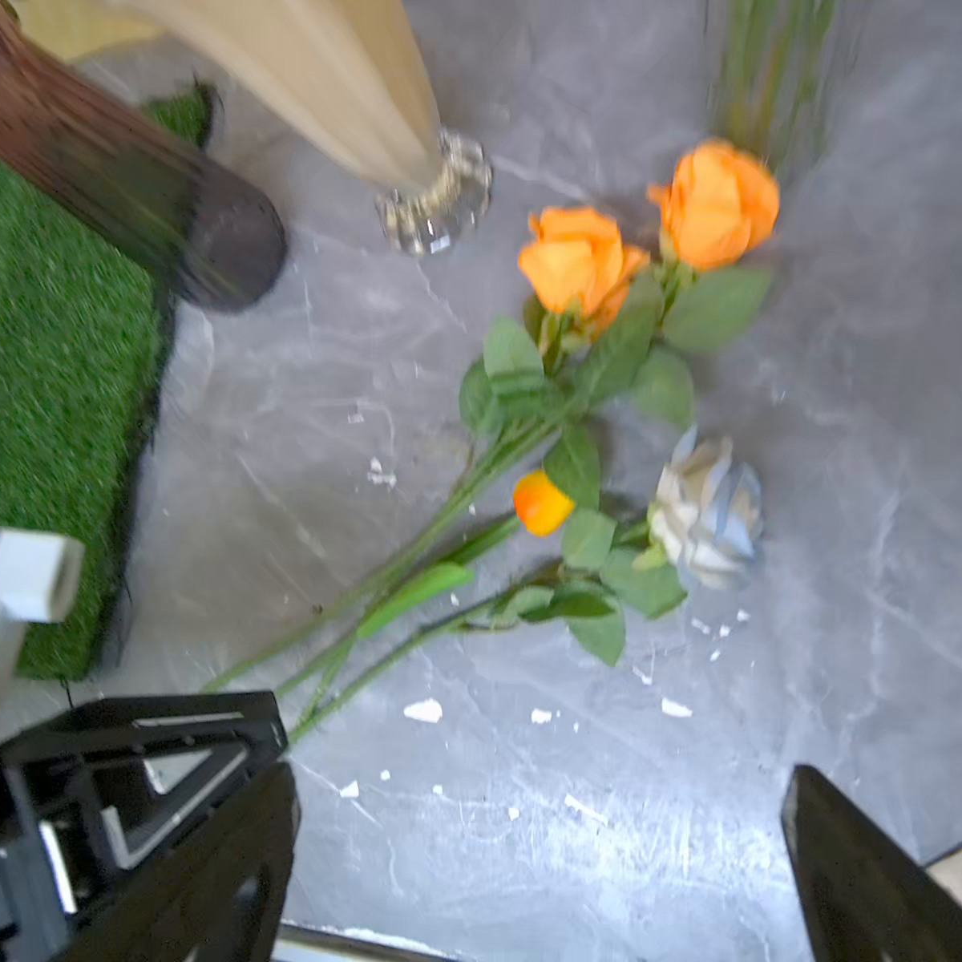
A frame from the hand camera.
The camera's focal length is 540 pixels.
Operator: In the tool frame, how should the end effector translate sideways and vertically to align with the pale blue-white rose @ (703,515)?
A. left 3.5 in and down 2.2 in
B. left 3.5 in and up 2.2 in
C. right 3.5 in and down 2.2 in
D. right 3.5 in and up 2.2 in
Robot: C
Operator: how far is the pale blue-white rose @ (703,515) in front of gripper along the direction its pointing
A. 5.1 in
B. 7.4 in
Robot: B
